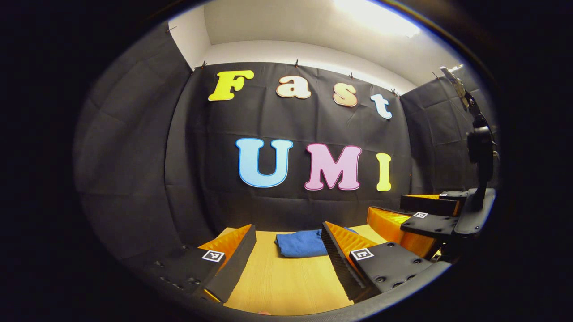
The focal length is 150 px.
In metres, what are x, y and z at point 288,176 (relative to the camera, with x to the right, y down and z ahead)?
(0.018, 0.099, 0.954)

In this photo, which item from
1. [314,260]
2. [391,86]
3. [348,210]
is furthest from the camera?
[391,86]

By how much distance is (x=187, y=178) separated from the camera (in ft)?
2.576

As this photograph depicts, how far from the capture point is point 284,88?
3.399 feet

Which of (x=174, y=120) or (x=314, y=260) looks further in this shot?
(x=174, y=120)

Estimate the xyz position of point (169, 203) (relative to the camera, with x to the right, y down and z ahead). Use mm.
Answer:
(-738, 290, 651)

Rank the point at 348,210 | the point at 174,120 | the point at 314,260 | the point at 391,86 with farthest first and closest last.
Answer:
the point at 391,86, the point at 348,210, the point at 174,120, the point at 314,260

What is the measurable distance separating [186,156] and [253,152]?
0.464m

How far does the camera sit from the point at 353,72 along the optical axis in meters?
1.231

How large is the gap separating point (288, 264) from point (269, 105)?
110.5 cm

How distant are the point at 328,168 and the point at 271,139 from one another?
46.8 cm

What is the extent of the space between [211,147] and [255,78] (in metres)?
0.731

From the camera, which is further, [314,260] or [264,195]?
[264,195]

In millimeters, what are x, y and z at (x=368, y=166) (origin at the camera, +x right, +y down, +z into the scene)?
(691, 25, 1055)

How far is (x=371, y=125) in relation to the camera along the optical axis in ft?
3.650

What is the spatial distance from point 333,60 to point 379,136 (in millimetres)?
1173

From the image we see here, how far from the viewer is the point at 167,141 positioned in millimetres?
687

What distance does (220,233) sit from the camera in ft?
2.859

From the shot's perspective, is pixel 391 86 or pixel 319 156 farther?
pixel 391 86

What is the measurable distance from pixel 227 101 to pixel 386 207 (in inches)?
66.92

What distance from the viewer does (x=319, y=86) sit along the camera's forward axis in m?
1.100

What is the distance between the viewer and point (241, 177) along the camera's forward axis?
886mm

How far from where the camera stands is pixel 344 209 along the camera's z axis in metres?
0.997
